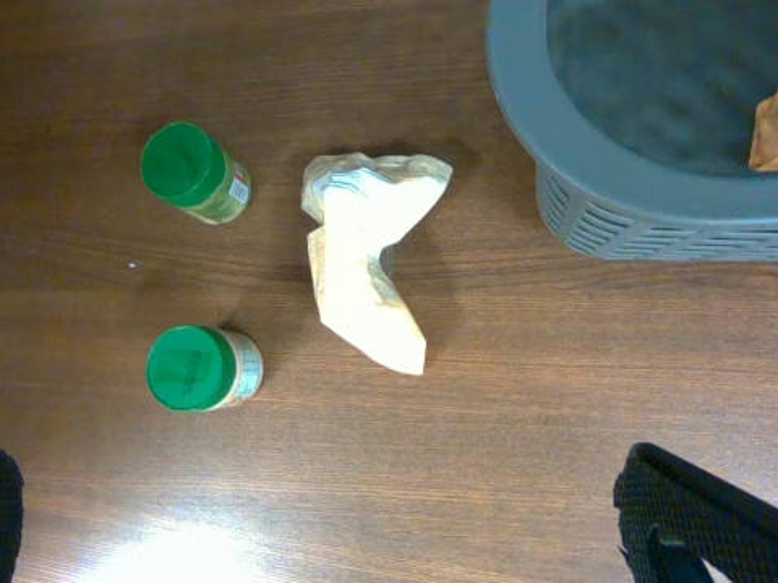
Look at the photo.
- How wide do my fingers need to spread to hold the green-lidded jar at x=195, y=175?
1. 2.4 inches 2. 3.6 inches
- 1
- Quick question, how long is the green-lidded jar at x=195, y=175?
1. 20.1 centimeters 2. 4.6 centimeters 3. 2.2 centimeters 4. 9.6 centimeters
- 4
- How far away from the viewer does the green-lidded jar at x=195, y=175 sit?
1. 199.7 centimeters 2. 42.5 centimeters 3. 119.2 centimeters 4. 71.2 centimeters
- 2
